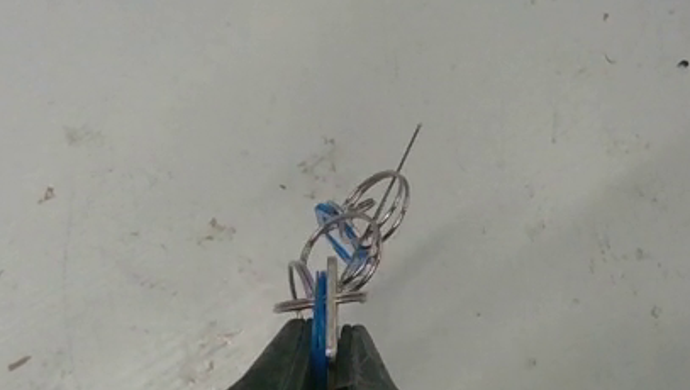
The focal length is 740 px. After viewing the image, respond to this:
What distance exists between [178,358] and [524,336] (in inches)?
7.42

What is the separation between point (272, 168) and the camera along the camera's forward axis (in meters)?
0.421

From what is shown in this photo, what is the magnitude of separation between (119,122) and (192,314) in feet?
0.391

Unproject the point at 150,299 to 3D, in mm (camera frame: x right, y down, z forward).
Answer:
(-105, 57, 395)

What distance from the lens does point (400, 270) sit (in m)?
0.407

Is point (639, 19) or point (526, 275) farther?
point (639, 19)

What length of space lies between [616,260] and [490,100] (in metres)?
0.118

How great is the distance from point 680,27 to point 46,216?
0.396 meters

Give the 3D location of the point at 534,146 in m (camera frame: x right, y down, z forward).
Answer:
(0.112, -0.028, 0.434)

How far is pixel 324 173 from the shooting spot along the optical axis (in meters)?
0.422

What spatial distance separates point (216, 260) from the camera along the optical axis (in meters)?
0.404

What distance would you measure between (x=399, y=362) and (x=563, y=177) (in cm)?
14.6

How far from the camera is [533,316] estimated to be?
0.403 meters

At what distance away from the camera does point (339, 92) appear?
1.437 ft

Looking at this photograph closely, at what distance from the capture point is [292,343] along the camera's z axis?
0.126m

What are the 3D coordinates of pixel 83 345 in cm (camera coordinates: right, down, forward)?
(-13.9, 8.0, 38.6)

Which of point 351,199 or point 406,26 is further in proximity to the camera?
point 406,26

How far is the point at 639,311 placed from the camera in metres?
0.407

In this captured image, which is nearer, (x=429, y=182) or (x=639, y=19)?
(x=429, y=182)

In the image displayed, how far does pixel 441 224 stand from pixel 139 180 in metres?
0.172

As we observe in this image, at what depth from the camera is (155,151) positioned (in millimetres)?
421
